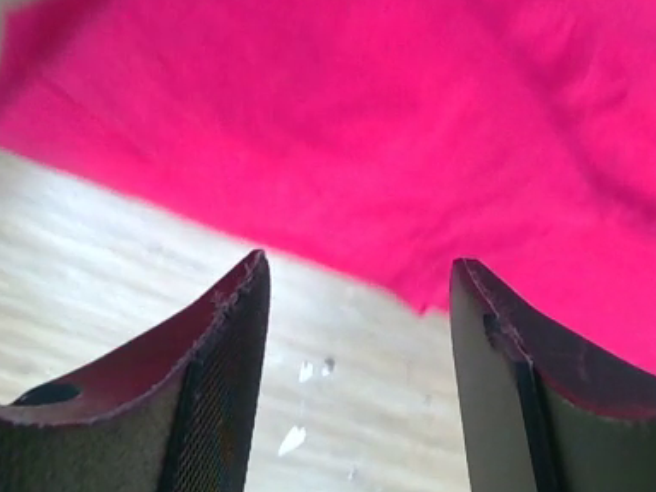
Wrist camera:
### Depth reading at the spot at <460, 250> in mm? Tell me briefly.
Maybe 302 mm.

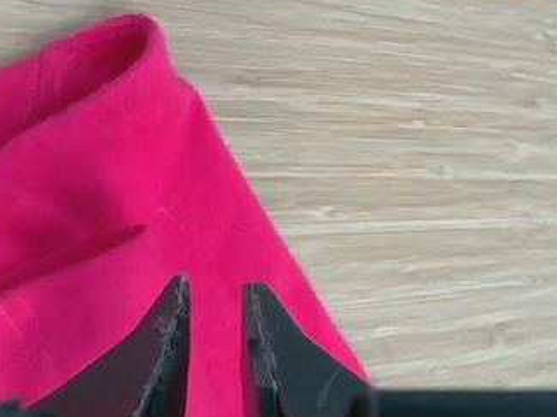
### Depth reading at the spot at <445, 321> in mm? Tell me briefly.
Maybe 309 mm.

